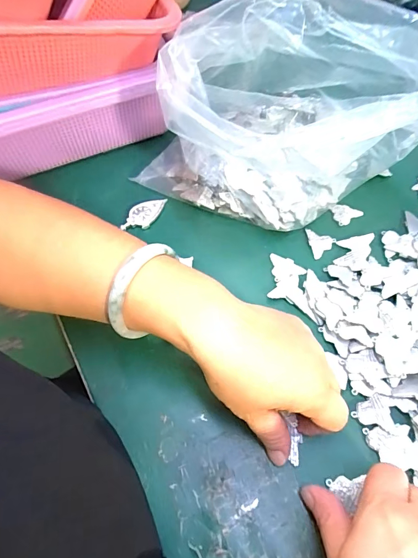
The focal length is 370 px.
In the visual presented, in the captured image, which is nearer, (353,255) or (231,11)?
(231,11)

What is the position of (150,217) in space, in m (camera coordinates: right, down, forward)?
(-0.060, -0.063, 0.377)

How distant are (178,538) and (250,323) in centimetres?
14.6

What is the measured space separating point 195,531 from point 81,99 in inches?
14.20

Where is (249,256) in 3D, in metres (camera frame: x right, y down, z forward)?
(0.040, -0.022, 0.353)

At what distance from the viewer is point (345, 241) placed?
0.36 m

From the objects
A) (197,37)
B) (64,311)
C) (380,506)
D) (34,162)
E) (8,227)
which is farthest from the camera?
(34,162)

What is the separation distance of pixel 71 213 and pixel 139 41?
191 mm

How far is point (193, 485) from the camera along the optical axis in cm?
25.3

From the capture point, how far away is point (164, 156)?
419mm

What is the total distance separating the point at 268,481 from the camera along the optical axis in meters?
0.25

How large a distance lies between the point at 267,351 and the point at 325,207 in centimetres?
21.1

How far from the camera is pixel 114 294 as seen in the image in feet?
0.76

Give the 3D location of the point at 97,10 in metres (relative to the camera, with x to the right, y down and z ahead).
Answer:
(-0.097, -0.234, 0.320)

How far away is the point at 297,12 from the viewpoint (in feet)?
0.96

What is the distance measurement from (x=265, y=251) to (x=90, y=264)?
17.4 cm

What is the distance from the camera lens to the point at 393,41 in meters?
0.28

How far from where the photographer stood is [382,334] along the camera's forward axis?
0.953ft

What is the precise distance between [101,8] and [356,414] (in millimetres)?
400

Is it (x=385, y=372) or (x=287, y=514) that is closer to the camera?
(x=287, y=514)

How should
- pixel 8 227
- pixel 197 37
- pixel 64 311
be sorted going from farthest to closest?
pixel 197 37 > pixel 64 311 > pixel 8 227

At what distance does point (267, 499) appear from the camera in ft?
0.81

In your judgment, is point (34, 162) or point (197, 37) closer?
point (197, 37)
